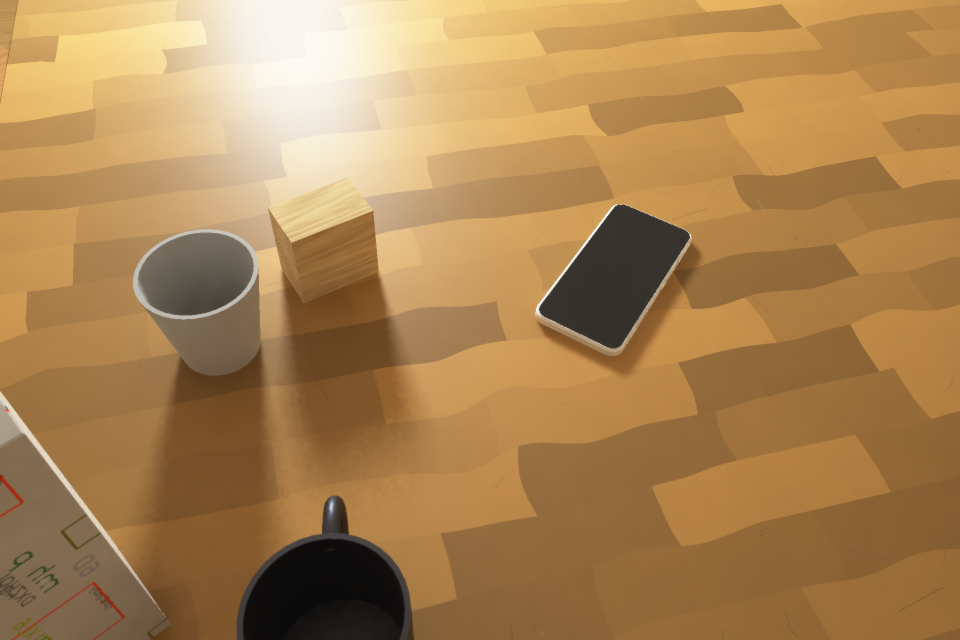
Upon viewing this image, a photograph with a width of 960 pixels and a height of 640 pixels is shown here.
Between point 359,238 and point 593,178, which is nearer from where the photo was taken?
point 359,238

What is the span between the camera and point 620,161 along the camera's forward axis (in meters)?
0.737

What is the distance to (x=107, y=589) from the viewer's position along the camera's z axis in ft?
1.310

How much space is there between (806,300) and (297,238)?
0.393m

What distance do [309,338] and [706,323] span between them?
0.299 metres

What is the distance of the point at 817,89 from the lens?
0.818m

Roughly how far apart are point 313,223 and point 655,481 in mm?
296

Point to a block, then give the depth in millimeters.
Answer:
(325, 239), 584 millimeters

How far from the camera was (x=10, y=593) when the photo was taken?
1.148ft

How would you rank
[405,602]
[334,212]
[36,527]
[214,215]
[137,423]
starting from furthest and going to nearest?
[214,215]
[334,212]
[137,423]
[405,602]
[36,527]

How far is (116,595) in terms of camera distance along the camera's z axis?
408 millimetres

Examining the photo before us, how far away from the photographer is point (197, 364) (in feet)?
1.840

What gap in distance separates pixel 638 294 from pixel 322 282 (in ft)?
0.792

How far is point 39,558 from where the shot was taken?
13.77 inches

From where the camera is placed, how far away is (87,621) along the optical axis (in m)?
0.403

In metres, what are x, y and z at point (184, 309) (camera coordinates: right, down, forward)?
(-0.212, -0.008, 0.581)

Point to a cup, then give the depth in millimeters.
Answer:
(202, 287), 583 millimeters

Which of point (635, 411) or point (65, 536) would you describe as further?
point (635, 411)

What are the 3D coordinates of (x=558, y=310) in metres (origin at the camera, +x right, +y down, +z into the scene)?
(0.059, -0.007, 0.612)
